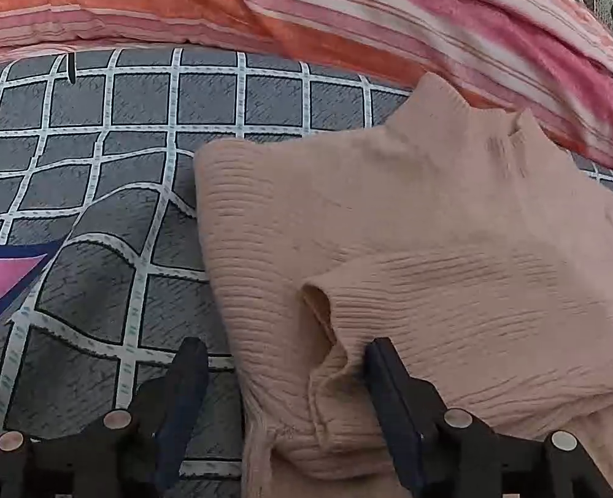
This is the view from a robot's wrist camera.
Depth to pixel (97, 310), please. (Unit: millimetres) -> 115 millimetres
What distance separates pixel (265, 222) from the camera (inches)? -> 5.6 inches
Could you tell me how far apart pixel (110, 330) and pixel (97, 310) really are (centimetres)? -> 0.8 centimetres
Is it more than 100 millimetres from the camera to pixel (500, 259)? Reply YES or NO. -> YES
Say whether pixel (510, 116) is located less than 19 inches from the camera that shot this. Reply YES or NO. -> YES
